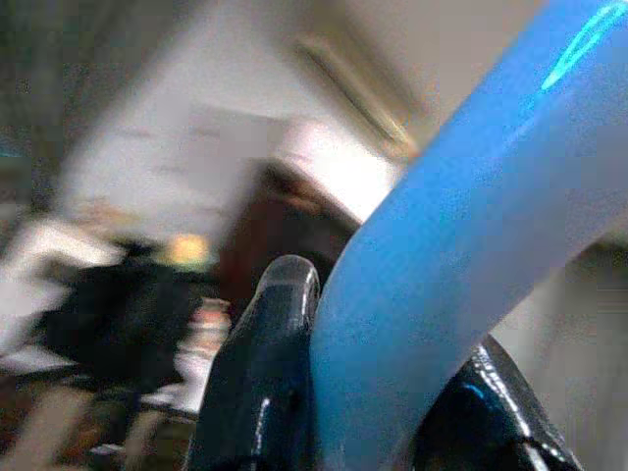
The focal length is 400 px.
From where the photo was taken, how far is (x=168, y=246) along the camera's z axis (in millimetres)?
956

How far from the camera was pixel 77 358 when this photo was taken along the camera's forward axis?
81.0 cm

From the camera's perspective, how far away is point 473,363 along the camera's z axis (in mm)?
62

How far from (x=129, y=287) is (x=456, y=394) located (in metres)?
0.892

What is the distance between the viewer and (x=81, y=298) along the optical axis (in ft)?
2.761

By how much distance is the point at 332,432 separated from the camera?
6.0 cm

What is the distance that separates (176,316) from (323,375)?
2.901 feet

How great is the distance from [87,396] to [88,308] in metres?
0.187

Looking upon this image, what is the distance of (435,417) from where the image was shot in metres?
0.062

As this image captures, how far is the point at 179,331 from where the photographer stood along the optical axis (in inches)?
35.26

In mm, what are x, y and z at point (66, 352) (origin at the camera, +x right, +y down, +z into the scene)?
(-507, 248, 816)

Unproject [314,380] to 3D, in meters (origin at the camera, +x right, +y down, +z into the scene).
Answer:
(0.000, 0.023, 0.061)

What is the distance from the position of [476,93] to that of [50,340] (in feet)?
3.238

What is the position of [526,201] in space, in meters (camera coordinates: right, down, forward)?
(0.035, -0.005, 0.066)

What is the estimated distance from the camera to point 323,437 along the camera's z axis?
6.0cm

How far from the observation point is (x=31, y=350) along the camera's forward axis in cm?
83.9

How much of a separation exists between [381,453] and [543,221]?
1.83 inches

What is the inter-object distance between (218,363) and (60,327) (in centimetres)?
94.4
